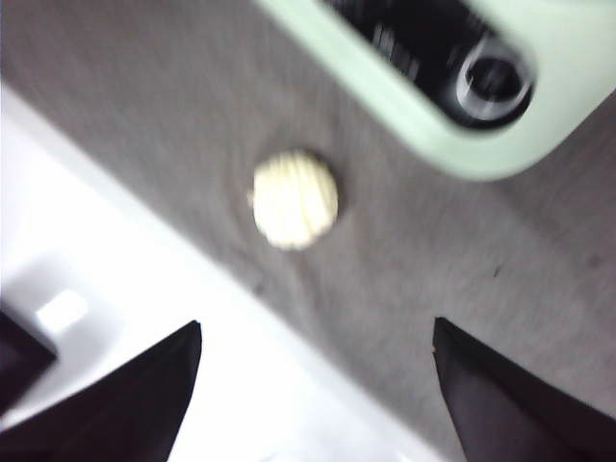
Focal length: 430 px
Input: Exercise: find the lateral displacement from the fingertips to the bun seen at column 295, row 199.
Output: Left by 12 mm.
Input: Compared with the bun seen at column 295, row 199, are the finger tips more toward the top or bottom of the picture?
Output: Bottom.
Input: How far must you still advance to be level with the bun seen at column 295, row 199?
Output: 142 mm.
